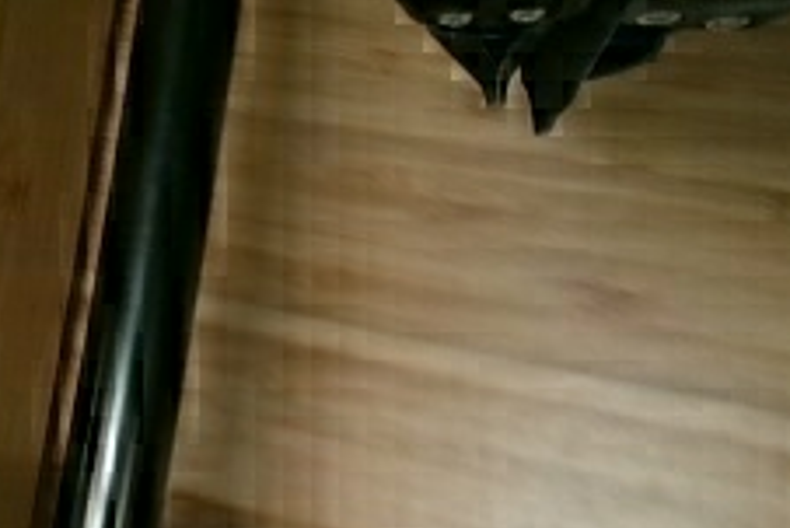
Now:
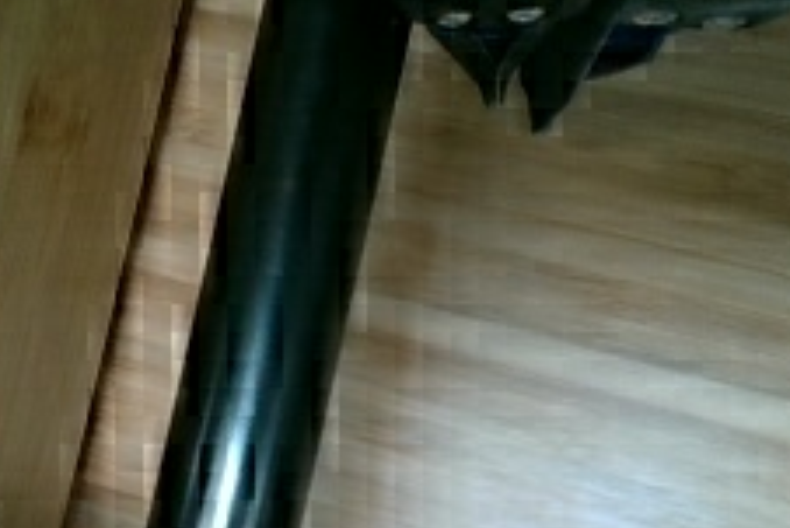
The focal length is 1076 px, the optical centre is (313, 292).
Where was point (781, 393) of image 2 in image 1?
[432, 341]
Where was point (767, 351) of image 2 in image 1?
[422, 311]
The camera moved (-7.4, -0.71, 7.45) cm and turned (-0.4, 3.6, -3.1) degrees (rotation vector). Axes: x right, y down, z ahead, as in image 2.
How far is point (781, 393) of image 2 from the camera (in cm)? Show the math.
Same point in image 1: (432, 341)
Lens distortion: small
With the camera's turn undone = (432, 341) rotated by (0.4, -3.6, 3.1) degrees = (361, 338)
Disparity in x = 361 − 781 = -420 px
Pixels from centre = 361 − 313 = 48 px
Depth = (focal length × move right − pixels from centre × move ahead) / disparity = (1076 × (-7.4) − 48 × 7.45) / (-420) = (-7962.4 − 357.6) / (-420) = -8320 / (-420) = 19.8 cm
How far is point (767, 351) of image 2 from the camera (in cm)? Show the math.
Same point in image 1: (422, 311)
Lens distortion: small
With the camera's turn undone = (422, 311) rotated by (0.4, -3.6, 3.1) degrees = (353, 307)
Disparity in x = 353 − 767 = -414 px
Pixels from centre = 353 − 313 = 40 px
Depth = (focal length × move right − pixels from centre × move ahead) / disparity = (1076 × (-7.4) − 40 × 7.45) / (-414) = (-7962.4 − 298) / (-414) = -8260.4 / (-414) = 20.0 cm
